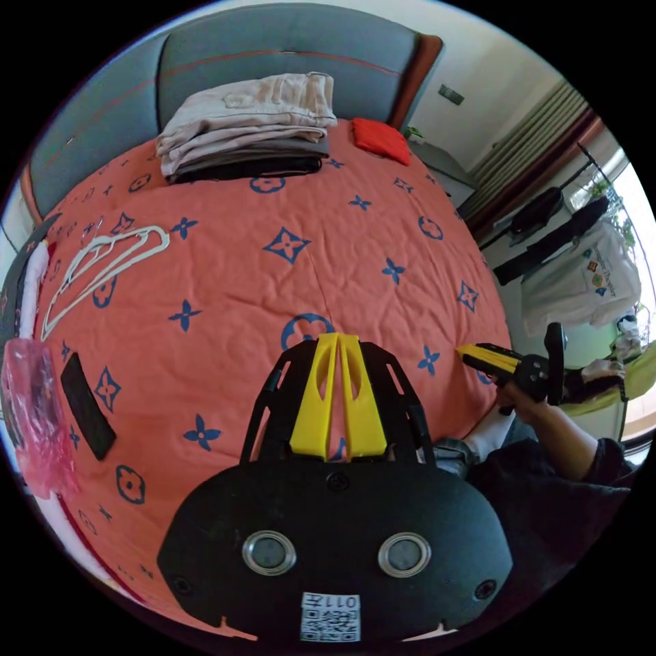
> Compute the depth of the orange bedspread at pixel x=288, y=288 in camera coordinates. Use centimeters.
~24.1 centimeters.
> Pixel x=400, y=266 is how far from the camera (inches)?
~11.5 inches.
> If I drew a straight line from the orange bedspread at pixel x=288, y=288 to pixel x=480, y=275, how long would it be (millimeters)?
~425 millimeters.
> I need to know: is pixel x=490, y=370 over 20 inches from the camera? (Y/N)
N.
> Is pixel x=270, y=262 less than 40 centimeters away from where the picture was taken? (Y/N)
Y.
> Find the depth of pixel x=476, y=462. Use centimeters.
~20.8 centimeters.
